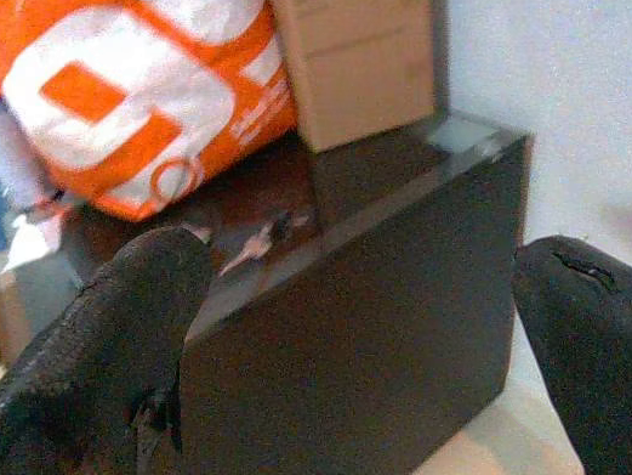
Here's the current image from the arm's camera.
spatial distance the point at column 437, row 106 to the keys at column 256, row 242	34.2 centimetres
spatial distance the point at column 575, row 407 to the point at column 1, row 129	64.1 centimetres
spatial distance the point at column 369, row 95 to the point at column 586, row 181	26.7 centimetres
spatial distance the point at column 449, row 471 to the point at column 61, row 238	69.4 centimetres
distance from camera to the keys at column 256, row 242	48.3 centimetres
closer one (the point at column 449, row 471, the point at column 369, row 95)	the point at column 369, row 95
the point at column 586, row 181 depth value	55.1 centimetres
